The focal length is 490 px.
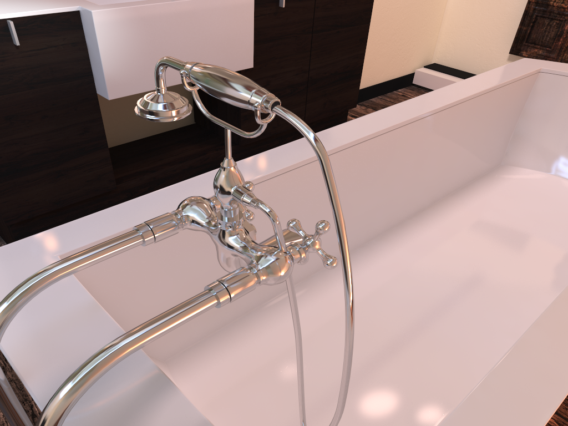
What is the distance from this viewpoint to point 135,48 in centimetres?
158

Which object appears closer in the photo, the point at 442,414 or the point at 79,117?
the point at 442,414

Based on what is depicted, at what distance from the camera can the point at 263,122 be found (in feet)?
1.61

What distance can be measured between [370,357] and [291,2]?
1.54 metres

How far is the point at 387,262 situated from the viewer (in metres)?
1.46

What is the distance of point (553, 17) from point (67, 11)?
2838mm

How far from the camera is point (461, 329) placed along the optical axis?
125cm

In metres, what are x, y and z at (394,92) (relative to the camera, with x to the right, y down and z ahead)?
(0.80, -1.02, 3.57)

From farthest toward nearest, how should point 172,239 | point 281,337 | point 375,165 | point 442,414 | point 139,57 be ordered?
point 139,57
point 375,165
point 281,337
point 442,414
point 172,239

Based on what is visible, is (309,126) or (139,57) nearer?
(139,57)

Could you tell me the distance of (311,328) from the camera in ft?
4.06

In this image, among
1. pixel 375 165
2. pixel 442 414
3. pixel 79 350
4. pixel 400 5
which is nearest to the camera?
pixel 79 350

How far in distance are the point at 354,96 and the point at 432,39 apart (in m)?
1.36

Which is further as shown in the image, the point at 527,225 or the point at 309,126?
the point at 309,126

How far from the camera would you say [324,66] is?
2.37 metres

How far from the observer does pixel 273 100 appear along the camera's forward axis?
18.4 inches

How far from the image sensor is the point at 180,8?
163 cm

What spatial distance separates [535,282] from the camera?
142cm

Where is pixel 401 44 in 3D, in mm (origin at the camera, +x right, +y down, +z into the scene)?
(810, -1296, 3377)

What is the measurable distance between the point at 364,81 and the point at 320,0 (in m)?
1.20

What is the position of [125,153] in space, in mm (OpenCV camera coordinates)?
(-692, -345, 2140)

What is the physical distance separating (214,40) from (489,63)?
2.44 m

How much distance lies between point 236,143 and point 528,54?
217 centimetres
